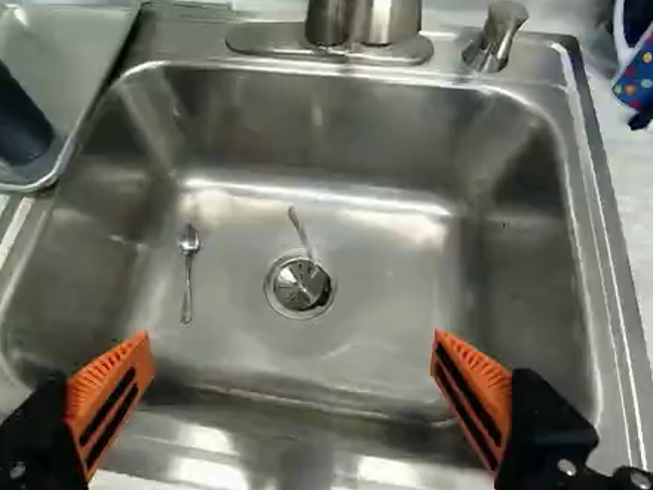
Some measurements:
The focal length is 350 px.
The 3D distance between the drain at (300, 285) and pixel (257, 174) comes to 201mm.
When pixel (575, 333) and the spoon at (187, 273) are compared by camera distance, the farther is the spoon at (187, 273).
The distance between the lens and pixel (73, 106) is 407mm.
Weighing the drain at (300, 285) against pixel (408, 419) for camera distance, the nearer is pixel (408, 419).
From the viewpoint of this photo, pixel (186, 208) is 580mm away.
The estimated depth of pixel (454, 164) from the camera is 533mm.
